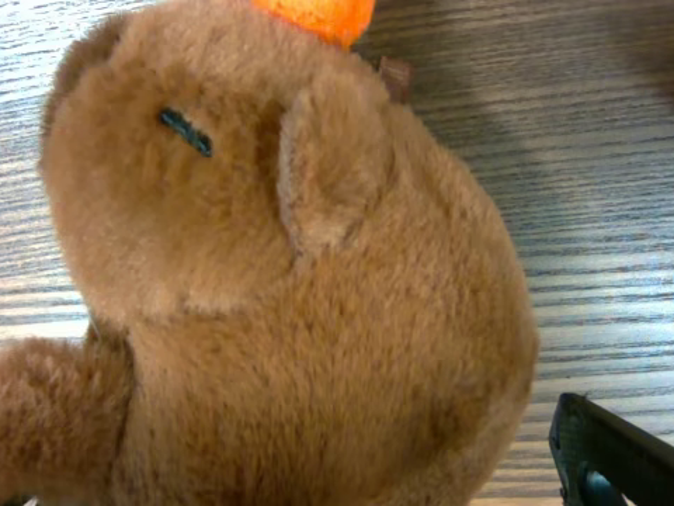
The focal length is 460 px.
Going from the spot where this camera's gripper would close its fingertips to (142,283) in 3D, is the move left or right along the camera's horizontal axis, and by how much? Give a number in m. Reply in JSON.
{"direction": "left", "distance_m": 0.024}

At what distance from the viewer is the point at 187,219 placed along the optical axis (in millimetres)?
56

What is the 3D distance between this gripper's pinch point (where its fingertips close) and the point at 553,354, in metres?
0.08

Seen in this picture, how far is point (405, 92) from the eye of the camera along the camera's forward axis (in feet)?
0.35

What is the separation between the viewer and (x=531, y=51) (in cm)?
10.5

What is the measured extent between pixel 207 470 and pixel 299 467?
1.2cm

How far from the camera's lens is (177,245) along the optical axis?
5.7cm

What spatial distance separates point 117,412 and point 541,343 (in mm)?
116

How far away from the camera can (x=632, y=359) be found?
0.14m

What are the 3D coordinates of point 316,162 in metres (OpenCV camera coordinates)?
(-0.002, -0.011, 0.054)

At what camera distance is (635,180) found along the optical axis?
115 mm

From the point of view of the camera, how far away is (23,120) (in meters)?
0.12

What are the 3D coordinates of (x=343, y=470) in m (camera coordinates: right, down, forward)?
(0.001, 0.030, 0.063)

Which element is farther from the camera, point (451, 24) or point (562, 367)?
point (562, 367)

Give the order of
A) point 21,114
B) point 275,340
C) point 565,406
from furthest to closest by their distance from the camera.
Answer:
point 21,114 > point 565,406 > point 275,340

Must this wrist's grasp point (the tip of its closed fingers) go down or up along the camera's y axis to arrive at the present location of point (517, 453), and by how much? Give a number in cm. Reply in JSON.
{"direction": "down", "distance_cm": 3.3}

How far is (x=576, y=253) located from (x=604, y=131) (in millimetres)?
32

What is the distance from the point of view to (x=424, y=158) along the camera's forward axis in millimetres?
65

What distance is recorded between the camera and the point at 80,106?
5.8 cm

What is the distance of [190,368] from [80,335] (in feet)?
0.33

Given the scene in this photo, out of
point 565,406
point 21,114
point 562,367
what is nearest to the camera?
point 565,406

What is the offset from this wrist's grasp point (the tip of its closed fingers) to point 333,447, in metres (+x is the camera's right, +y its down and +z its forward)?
(0.001, -0.007, -0.033)

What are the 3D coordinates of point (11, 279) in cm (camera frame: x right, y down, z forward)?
(-9.6, 0.8, 13.4)

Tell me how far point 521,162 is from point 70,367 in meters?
0.10

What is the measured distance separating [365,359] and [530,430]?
4.45 inches

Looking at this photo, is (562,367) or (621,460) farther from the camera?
(562,367)

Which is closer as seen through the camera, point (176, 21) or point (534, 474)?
point (176, 21)
